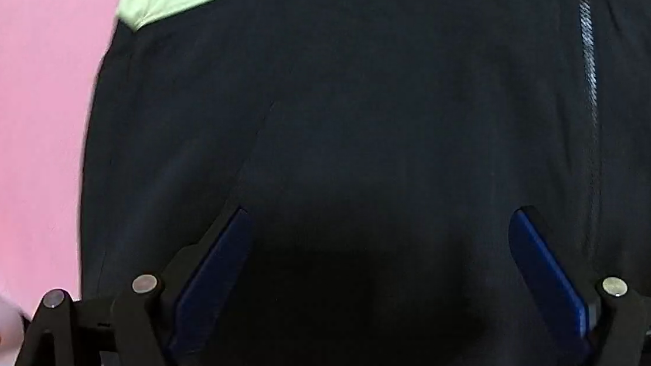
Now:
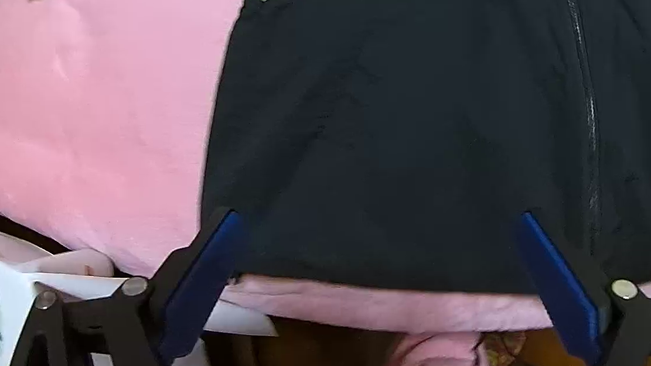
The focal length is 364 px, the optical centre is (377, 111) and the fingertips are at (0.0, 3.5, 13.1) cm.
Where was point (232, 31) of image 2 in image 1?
[100, 68]
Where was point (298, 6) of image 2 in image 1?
[185, 36]
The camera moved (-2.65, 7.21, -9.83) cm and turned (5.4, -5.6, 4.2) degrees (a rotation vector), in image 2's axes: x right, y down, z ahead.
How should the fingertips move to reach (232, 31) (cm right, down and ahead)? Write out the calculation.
Match in image 1: (100, 68)
Lens distortion: large, but it has little effect on this depth
Corrected for the turn = (100, 68) rotated by (-5.4, 5.6, -4.2) degrees = (152, 122)
Shift in y = 122 − 31 = 91 px
Pixels from centre = 122 − 111 = 11 px
Depth = (focal length × move down − pixels from centre × move ahead) ÷ shift = (364 × 7.21 − 11 × (-9.83)) ÷ 91 = (2624.44 − (-108.13)) ÷ 91 = 2732.57 ÷ 91 = 30.0 cm
Right of the camera ≈ -12.9 cm
Down from the camera ≈ -7.2 cm
From the fingertips = (right, down, depth) − fingertips = (-12.9, -7.2, 30.0) − (0.0, 3.5, 13.1) = (-12.9, -10.7, 16.9) cm
Between the fingers? no
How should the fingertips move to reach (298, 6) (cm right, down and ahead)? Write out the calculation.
Match in image 1: (185, 36)
Lens distortion: large, but it has little effect on this depth
Corrected for the turn = (185, 36) rotated by (-5.4, 5.6, -4.2) degrees = (227, 86)
Shift in y = 86 − 6 = 80 px
Pixels from centre = 86 − 111 = -25 px
Depth = (focal length × move down − pixels from centre × move ahead) ÷ shift = (364 × 7.21 − (-25) × (-9.83)) ÷ 80 = (2624.44 − 245.75) ÷ 80 = 2378.69 ÷ 80 = 29.7 cm
Right of the camera ≈ -6.7 cm
Down from the camera ≈ -9.0 cm
From the fingertips = (right, down, depth) − fingertips = (-6.7, -9.0, 29.7) − (0.0, 3.5, 13.1) = (-6.7, -12.5, 16.6) cm
Between the fingers? no
